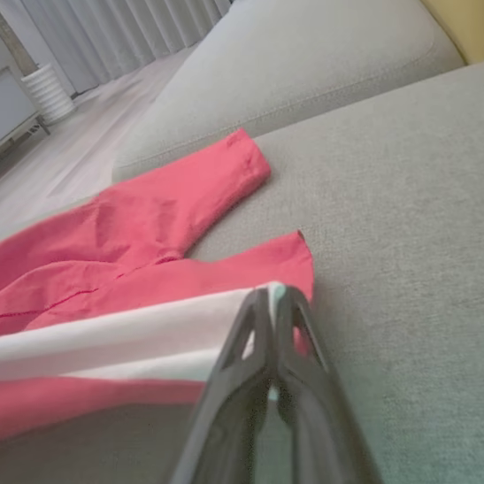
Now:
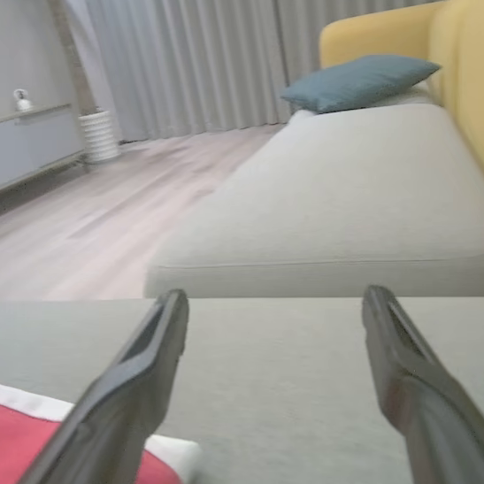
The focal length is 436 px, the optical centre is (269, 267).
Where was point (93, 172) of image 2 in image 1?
[54, 133]
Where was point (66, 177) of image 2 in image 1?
[29, 145]
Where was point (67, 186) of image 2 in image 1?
[33, 151]
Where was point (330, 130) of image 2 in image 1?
[264, 4]
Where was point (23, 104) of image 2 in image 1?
out of view
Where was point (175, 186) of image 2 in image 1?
[137, 120]
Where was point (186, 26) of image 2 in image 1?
out of view
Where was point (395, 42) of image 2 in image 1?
out of view
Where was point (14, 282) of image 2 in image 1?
hidden
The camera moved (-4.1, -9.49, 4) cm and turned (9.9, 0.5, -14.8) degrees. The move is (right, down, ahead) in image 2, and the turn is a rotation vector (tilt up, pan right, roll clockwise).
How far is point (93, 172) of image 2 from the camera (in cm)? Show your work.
Same point in image 1: (54, 133)
Lens distortion: small
Corrected for the turn = (54, 133) rotated by (-9.9, -0.5, 14.8) degrees = (90, 163)
Shift in y = 163 - 172 = -9 px, too small to triangulate
Depth by eye ≈ 312.8 cm
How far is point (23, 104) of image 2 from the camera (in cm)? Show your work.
Same point in image 1: out of view, so can't triangulate
Depth by eye ≈ 289.2 cm
